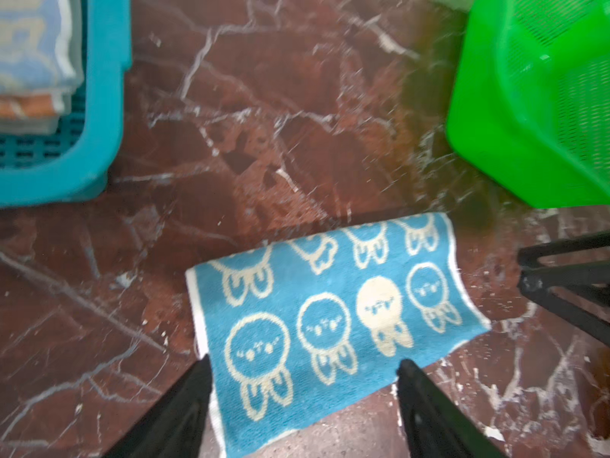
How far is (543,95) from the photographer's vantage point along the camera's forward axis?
44.8cm

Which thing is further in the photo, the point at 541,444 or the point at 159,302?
the point at 541,444

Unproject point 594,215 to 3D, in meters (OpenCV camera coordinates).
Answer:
(0.487, -0.021, 0.436)

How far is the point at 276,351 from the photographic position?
20.6 centimetres

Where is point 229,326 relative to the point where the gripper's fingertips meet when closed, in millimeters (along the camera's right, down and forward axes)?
(-56, 18, 100)

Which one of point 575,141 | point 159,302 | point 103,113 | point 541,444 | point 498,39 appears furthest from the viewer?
point 575,141

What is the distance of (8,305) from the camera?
0.166m

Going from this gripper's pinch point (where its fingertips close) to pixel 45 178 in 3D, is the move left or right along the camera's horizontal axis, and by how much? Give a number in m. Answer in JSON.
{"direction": "left", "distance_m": 0.099}

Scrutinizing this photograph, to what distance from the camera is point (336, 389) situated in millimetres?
211

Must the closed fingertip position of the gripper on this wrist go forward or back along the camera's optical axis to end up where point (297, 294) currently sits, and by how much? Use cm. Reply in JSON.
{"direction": "forward", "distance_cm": 12.5}

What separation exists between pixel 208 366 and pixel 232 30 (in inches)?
11.73

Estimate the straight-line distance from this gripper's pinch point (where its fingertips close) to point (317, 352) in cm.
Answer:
13.1

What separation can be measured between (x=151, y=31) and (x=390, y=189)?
11.01 inches

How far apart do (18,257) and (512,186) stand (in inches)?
19.83

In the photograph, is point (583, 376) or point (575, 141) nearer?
point (583, 376)

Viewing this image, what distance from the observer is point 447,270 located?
0.921 ft

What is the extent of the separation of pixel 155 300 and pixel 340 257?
0.153m

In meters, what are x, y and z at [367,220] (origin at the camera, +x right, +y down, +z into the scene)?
(0.067, -0.009, 0.278)

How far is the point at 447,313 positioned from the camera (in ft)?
0.881

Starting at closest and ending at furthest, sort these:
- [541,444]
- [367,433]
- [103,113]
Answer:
[103,113], [367,433], [541,444]

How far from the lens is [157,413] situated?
0.068 m

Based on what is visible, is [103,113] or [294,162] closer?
[103,113]

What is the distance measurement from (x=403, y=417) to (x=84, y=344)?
204 mm

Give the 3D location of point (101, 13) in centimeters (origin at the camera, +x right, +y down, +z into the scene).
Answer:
(-9.6, -9.5, 12.0)

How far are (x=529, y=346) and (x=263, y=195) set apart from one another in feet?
1.200

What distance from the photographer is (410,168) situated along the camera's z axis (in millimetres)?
313

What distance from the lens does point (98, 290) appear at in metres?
0.184
